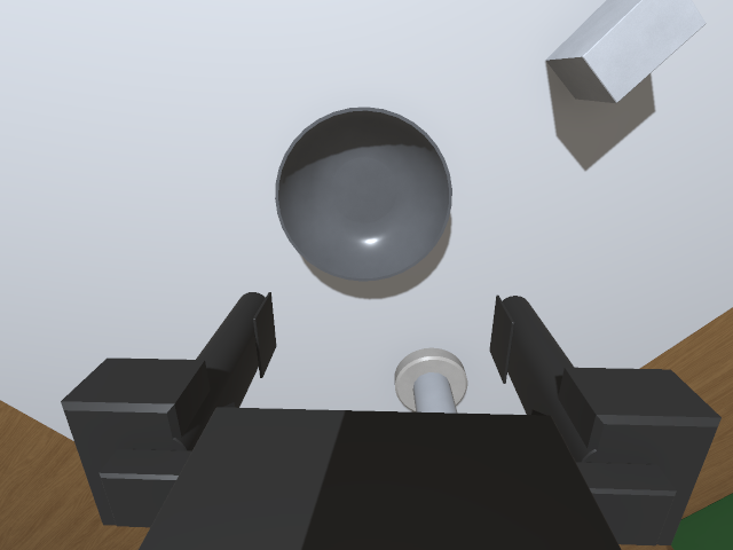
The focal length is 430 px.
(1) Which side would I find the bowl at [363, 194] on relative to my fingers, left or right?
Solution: left
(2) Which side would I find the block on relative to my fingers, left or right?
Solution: right
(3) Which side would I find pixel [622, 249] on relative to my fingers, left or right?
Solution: right
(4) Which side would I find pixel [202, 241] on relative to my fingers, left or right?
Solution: left
